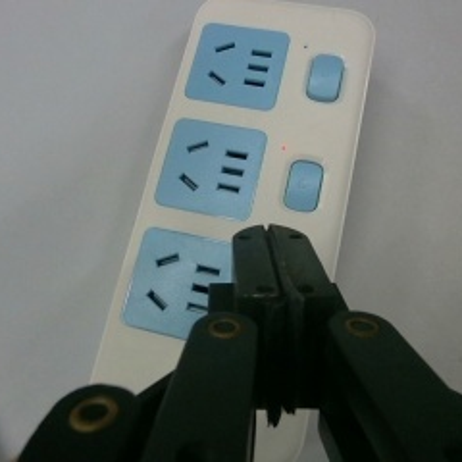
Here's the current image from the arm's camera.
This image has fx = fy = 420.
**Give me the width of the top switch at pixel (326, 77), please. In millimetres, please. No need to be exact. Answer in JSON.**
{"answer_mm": 13}

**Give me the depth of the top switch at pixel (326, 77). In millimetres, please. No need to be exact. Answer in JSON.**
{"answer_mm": 152}

